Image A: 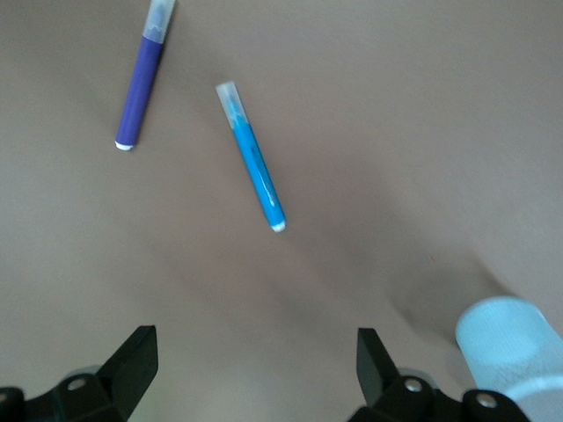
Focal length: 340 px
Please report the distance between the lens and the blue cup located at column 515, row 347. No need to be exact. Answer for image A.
27 centimeters.
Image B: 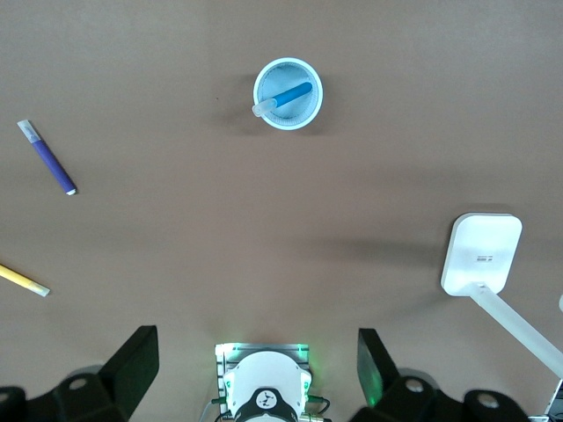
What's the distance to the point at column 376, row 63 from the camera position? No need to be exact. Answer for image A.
26 centimeters.
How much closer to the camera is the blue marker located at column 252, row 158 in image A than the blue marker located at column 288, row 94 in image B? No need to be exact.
19 centimeters.
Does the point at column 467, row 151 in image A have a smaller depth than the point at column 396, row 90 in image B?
Yep.
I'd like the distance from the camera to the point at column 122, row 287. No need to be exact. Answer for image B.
66 centimeters.
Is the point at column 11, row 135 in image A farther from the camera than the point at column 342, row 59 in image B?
Nope.
